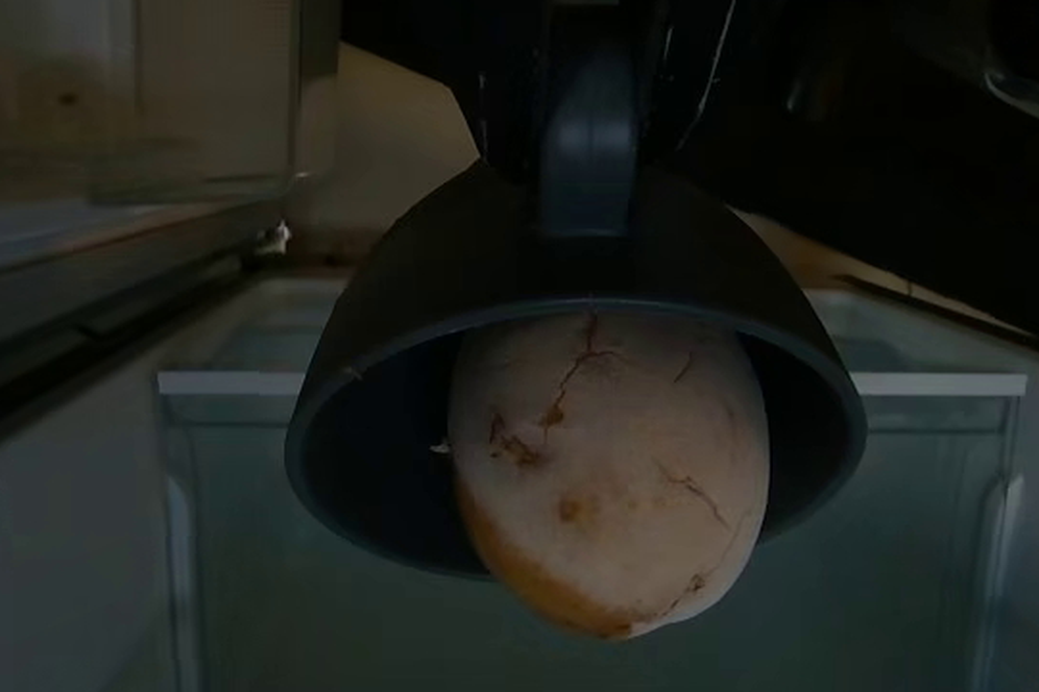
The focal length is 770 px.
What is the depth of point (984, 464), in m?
0.40
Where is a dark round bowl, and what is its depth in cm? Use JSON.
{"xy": [390, 327], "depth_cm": 9.2}
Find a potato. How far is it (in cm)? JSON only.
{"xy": [607, 471], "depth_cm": 9.5}
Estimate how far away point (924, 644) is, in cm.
42.0
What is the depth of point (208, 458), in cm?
38.2
